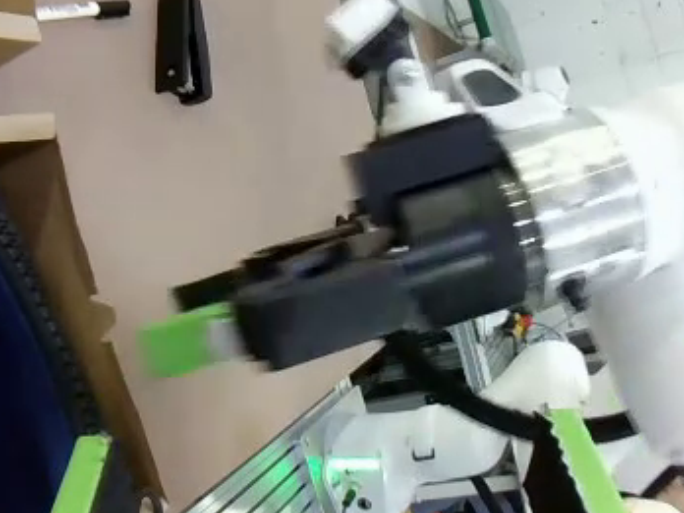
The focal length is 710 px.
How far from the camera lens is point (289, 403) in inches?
28.75

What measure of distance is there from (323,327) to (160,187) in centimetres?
37.3

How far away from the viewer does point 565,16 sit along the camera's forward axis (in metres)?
3.457

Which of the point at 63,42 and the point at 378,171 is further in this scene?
the point at 63,42

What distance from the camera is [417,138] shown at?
0.991 ft

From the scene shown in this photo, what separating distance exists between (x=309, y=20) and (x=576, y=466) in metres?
0.979

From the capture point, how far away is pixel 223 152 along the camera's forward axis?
718mm

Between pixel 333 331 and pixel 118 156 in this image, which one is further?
pixel 118 156

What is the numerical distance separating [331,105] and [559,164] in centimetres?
74.3

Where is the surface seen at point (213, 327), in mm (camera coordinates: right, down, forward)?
(-52, 29, 285)

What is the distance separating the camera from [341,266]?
28.9cm

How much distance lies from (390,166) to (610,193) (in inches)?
3.81

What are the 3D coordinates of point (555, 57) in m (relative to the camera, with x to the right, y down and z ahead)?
(1.116, -1.026, 3.506)

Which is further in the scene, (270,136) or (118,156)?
(270,136)

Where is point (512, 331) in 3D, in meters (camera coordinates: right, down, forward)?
(0.538, 0.234, 2.204)

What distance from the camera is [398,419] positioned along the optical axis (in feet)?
3.396

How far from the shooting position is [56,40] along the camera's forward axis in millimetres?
519

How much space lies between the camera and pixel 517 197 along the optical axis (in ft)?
0.967

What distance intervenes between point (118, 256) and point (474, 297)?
0.333 m

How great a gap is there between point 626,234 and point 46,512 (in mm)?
315

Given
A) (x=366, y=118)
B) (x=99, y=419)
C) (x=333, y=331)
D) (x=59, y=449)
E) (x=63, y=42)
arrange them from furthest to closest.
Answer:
(x=366, y=118) → (x=63, y=42) → (x=99, y=419) → (x=59, y=449) → (x=333, y=331)

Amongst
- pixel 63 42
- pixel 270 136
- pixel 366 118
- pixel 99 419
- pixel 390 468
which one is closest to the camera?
pixel 99 419

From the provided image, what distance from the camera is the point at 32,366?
329mm
